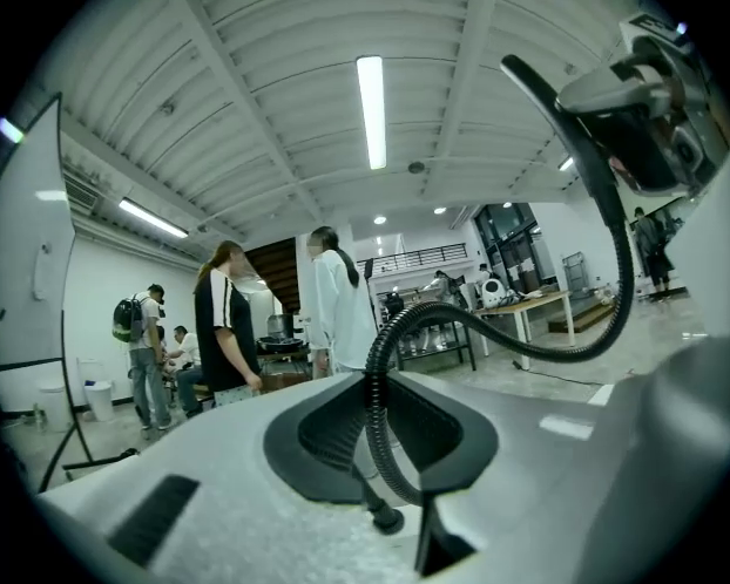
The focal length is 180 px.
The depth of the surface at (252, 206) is 2360 mm.
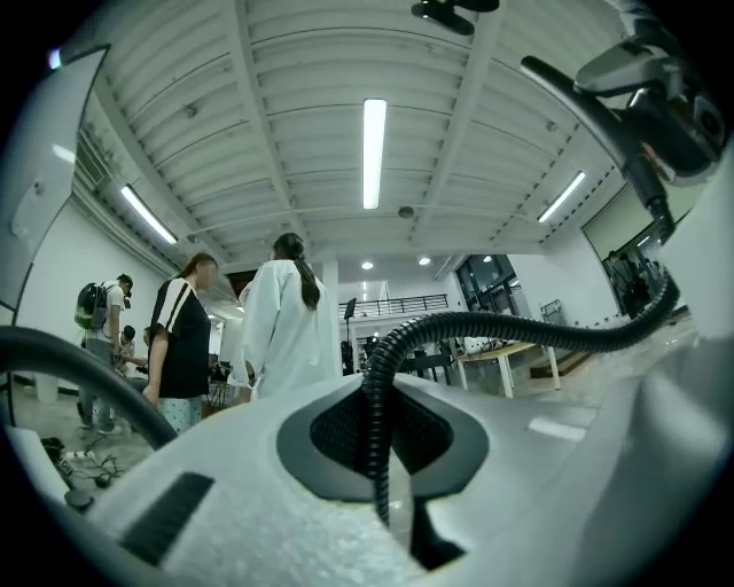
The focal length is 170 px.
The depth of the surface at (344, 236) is 2837 mm.
